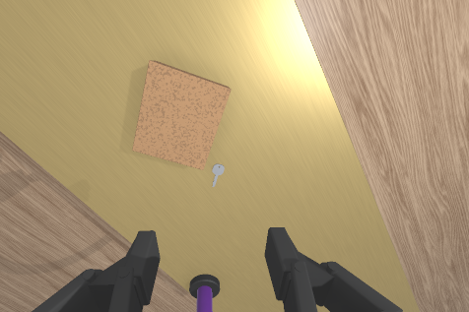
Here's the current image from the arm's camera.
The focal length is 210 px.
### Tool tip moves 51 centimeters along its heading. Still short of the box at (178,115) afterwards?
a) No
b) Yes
a

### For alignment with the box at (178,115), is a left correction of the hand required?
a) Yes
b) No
a

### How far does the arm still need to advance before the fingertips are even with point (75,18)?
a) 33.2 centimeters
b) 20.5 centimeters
a

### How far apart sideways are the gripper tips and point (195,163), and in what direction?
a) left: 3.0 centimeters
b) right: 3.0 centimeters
a

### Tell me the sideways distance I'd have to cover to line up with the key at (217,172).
right: 1.4 centimeters

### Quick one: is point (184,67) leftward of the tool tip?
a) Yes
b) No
a

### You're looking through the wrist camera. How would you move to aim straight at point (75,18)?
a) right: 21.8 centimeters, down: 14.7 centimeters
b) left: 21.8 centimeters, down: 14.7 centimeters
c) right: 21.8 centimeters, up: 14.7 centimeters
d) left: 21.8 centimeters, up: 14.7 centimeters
d

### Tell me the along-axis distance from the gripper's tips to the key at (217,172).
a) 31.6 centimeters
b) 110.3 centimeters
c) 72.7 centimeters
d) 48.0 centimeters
a

